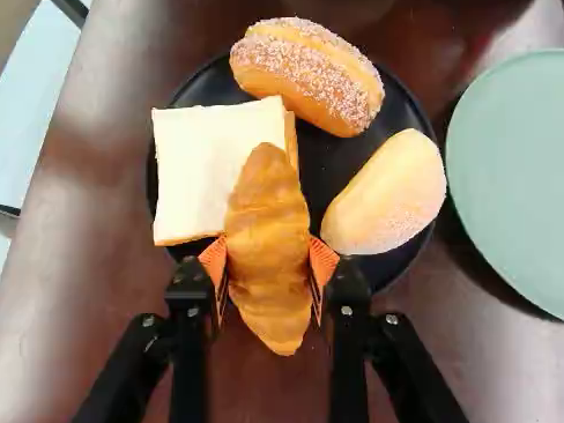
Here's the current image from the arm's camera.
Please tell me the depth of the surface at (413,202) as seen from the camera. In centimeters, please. 20.0cm
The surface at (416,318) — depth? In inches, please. 9.2in
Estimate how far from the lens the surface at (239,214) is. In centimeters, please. 16.9cm
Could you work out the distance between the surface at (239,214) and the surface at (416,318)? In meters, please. 0.173m
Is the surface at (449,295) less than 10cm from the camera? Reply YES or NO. NO
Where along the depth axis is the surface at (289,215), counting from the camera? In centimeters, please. 16.9cm
